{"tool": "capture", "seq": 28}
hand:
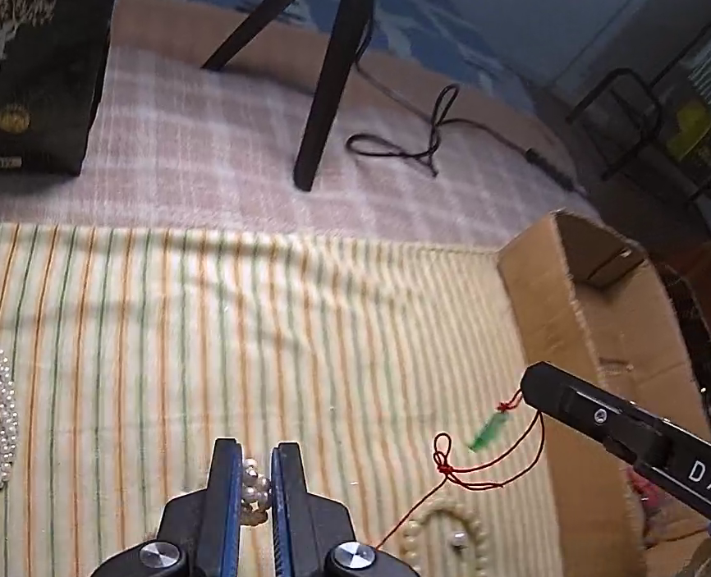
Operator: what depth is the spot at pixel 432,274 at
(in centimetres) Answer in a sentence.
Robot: Measured from the camera, the spot at pixel 432,274 is 33.5 cm away.
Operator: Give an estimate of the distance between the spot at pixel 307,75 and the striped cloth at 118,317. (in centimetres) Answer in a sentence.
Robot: Taking depth into account, the spot at pixel 307,75 and the striped cloth at 118,317 are 28.4 cm apart.
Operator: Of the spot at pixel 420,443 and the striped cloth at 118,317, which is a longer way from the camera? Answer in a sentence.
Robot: Between the striped cloth at 118,317 and the spot at pixel 420,443, the one that lies farther from the camera is the spot at pixel 420,443.
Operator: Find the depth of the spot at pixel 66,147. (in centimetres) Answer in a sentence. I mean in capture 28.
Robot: From the lens, the spot at pixel 66,147 is about 21.6 cm away.
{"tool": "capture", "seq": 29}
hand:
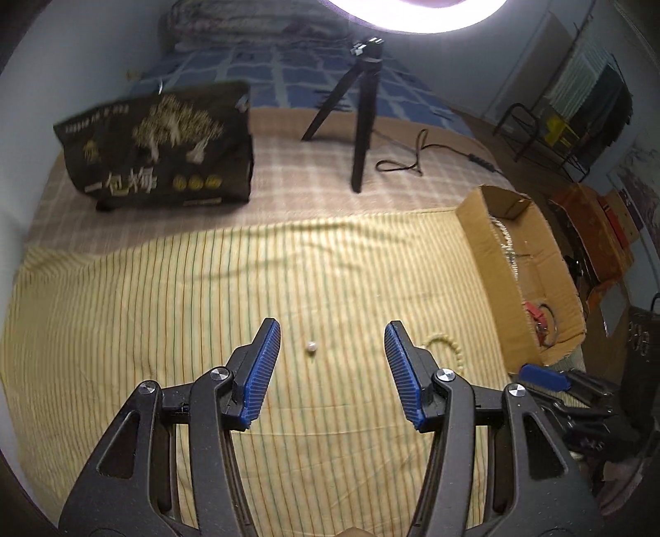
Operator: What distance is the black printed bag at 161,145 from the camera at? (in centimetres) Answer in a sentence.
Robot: The estimated depth of the black printed bag at 161,145 from the camera is 18.9 cm.
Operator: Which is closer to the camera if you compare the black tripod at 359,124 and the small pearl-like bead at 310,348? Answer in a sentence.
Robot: Of the two, the black tripod at 359,124 and the small pearl-like bead at 310,348, the one nearest the camera is the small pearl-like bead.
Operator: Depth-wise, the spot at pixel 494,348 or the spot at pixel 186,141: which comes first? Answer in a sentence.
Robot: For the spot at pixel 494,348 versus the spot at pixel 186,141, closer to the camera is the spot at pixel 186,141.
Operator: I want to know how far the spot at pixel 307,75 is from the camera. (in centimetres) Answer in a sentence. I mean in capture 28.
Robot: The spot at pixel 307,75 lies at roughly 40.2 cm from the camera.
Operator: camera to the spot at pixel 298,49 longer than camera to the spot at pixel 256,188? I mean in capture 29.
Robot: yes
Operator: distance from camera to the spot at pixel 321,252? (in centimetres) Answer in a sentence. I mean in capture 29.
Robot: As far as I can tell, the spot at pixel 321,252 is 26.7 cm from the camera.
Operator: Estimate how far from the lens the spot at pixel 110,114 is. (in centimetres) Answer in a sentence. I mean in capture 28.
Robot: The image puts the spot at pixel 110,114 at a depth of 27.2 cm.
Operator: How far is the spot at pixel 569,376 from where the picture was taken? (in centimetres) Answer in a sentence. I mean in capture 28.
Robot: The distance between the lens and the spot at pixel 569,376 is 19.0 cm.
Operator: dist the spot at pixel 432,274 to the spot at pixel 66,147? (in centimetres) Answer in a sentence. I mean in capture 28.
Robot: The spot at pixel 432,274 and the spot at pixel 66,147 are 23.4 cm apart.
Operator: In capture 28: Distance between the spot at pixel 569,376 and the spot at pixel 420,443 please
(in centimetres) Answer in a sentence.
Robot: The actual distance between the spot at pixel 569,376 and the spot at pixel 420,443 is close to 9.9 cm.
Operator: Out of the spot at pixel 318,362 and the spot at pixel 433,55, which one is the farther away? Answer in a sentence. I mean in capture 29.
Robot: Ranking the spot at pixel 318,362 and the spot at pixel 433,55 by depth, the farther comes out as the spot at pixel 433,55.
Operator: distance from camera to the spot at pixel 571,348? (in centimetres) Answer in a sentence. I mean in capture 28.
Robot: Along the camera's viewing axis, the spot at pixel 571,348 is 29.7 cm out.
